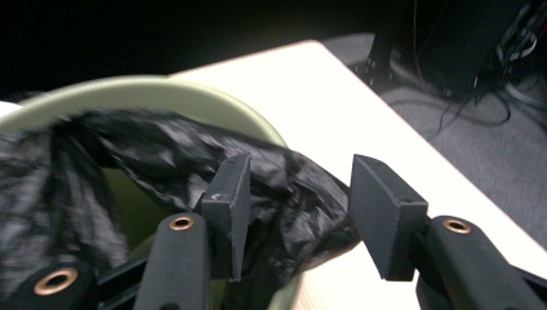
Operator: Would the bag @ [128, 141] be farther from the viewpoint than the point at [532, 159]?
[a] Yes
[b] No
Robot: b
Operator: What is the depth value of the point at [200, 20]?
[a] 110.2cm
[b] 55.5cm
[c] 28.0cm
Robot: a
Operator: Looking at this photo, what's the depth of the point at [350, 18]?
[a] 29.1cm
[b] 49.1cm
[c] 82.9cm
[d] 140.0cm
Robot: d
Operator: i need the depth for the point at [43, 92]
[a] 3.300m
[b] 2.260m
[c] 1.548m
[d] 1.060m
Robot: d
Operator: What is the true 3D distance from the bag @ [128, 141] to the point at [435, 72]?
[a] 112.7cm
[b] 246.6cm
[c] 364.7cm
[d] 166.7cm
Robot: d
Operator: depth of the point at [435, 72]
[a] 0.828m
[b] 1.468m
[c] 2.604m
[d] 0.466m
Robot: b
